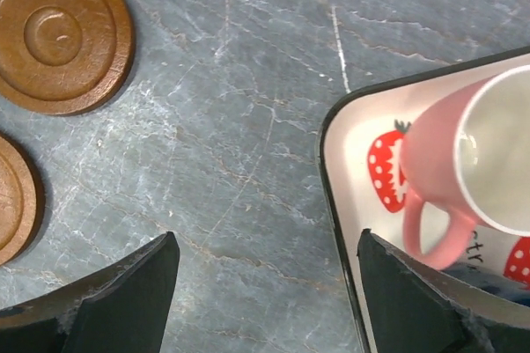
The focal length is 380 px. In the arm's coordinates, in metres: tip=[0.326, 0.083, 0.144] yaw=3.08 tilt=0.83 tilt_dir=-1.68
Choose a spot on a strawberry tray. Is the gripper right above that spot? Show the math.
Strawberry tray: pixel (332, 161)
Spot straight below the gripper: (260, 210)
Offset right in the image ≈ 0.051 m
Offset up in the image ≈ 0.036 m
Image right, in the arm's axes = (cos(yaw), sin(yaw)) = (cos(3.08), sin(3.08)) = (-0.998, 0.062)
Image up, in the arm's axes = (-sin(yaw), cos(yaw)) = (-0.062, -0.998)
Move = offset right * image right + offset up * image up = 0.051 * (-0.998, 0.062) + 0.036 * (-0.062, -0.998) = (-0.053, -0.033) m
Target = tip + move = (0.326, 0.083) + (-0.053, -0.033) = (0.273, 0.050) m
Distance to move = sqrt((-0.053)^2 + (-0.033)^2) = 0.062 m
Lined up (within 0.02 m)? 0.062 >= 0.02, so no
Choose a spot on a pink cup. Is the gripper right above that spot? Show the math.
Pink cup: pixel (518, 153)
Spot straight below the gripper: (260, 210)
Offset right in the image ≈ 0.165 m
Offset up in the image ≈ 0.040 m
Image right, in the arm's axes = (cos(yaw), sin(yaw)) = (cos(3.08), sin(3.08)) = (-0.998, 0.062)
Image up, in the arm's axes = (-sin(yaw), cos(yaw)) = (-0.062, -0.998)
Move = offset right * image right + offset up * image up = 0.165 * (-0.998, 0.062) + 0.040 * (-0.062, -0.998) = (-0.167, -0.030) m
Target = tip + move = (0.326, 0.083) + (-0.167, -0.030) = (0.159, 0.053) m
Distance to move = sqrt((-0.167)^2 + (-0.030)^2) = 0.170 m
Lined up (within 0.02 m)? 0.170 >= 0.02, so no
